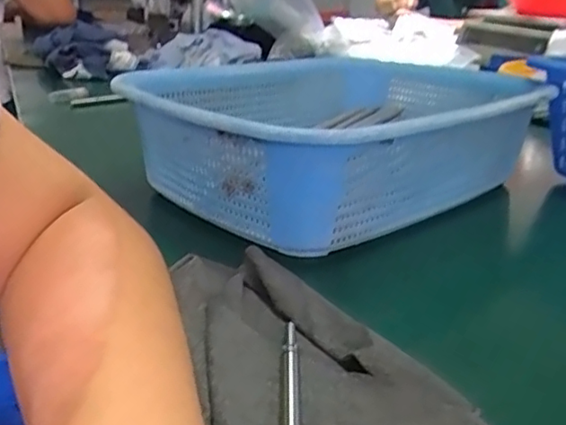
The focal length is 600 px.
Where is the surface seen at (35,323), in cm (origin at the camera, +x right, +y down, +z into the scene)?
(-9.0, 4.0, 22.1)

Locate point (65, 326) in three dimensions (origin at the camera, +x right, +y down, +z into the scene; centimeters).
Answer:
(-7.6, 4.0, 21.2)

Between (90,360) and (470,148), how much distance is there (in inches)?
12.33

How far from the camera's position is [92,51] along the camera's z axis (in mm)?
934

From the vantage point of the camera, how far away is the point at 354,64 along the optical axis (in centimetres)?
62.8

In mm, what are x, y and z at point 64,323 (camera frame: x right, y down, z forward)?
(-77, 39, 213)

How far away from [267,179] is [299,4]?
0.73 meters

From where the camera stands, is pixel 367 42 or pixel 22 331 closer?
pixel 22 331

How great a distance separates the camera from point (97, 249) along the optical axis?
0.809 feet

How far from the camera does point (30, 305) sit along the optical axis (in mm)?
232

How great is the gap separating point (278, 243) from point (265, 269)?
0.05 metres

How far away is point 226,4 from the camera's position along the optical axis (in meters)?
1.46

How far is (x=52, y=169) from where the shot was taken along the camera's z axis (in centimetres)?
27.0

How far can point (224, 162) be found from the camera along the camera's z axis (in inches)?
14.83

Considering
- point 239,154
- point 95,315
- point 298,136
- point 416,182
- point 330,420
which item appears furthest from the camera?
point 416,182

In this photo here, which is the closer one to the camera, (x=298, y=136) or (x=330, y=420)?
(x=330, y=420)

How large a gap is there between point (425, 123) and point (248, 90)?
21.9 cm

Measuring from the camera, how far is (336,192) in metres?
0.36

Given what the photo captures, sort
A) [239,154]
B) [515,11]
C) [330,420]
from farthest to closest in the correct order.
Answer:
[515,11] > [239,154] > [330,420]

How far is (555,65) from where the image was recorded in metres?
0.48

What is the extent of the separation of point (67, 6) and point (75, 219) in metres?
1.11

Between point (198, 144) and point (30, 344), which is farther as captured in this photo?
point (198, 144)

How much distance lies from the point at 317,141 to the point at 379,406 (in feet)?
0.47
